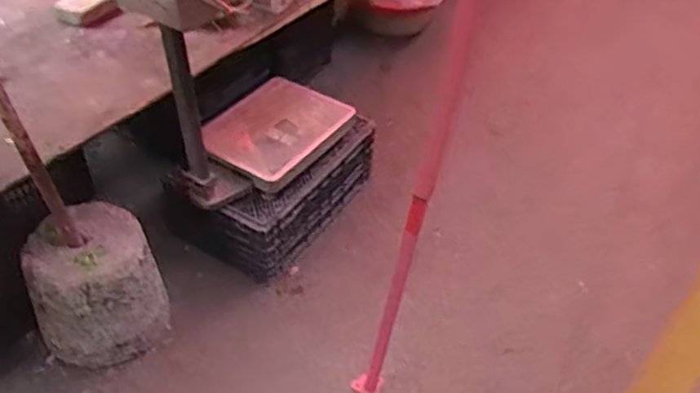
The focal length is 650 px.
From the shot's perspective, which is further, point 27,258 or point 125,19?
point 125,19

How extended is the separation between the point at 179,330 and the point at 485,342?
33.12 inches

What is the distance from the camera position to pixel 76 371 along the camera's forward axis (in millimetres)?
1694

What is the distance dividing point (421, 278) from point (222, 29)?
99.6 cm

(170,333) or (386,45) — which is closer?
(170,333)

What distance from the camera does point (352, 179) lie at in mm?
2070

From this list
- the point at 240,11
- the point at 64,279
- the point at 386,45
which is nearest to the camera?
the point at 64,279

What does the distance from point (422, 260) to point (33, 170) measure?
1.074 meters

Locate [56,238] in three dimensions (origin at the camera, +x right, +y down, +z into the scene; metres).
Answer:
(-0.715, 0.102, 1.594)

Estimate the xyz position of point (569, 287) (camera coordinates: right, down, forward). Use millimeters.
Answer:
(641, 265, 1905)

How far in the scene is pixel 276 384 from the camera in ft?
5.526

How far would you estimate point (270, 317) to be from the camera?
72.52 inches

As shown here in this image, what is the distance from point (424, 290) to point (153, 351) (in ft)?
2.499

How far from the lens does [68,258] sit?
1.579 m

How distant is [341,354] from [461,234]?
0.562 metres

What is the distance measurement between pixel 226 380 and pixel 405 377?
46.1 cm

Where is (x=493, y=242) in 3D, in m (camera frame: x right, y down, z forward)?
(0.449, 0.145, 2.051)

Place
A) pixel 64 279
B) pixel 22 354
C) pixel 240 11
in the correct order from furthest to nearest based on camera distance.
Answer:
pixel 240 11
pixel 22 354
pixel 64 279

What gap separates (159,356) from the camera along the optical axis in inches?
67.85

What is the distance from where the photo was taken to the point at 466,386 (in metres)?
1.667

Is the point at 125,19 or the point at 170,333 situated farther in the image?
the point at 125,19

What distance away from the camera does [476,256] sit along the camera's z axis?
1963 mm

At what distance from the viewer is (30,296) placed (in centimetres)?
161.7
